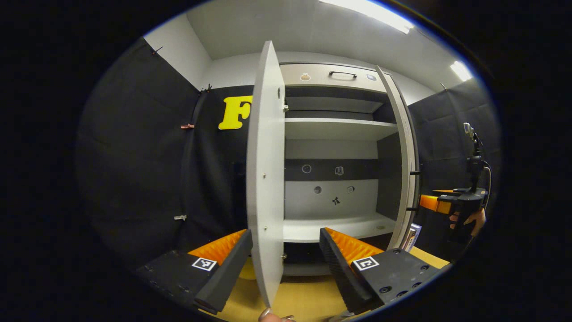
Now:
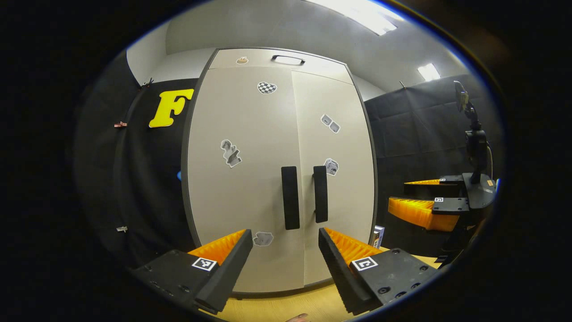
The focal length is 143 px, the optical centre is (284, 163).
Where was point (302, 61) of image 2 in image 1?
[354, 76]
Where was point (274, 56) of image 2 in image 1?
[330, 72]
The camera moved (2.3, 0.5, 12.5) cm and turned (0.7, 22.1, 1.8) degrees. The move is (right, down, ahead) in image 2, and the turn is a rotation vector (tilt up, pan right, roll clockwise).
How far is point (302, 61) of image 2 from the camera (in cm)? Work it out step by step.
Match in image 1: (354, 76)
Lens distortion: too large to triangulate
Estimated depth ≈ 37.8 cm
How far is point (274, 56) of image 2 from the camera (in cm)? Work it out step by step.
Match in image 1: (330, 72)
Lens distortion: too large to triangulate
Estimated depth ≈ 35.3 cm
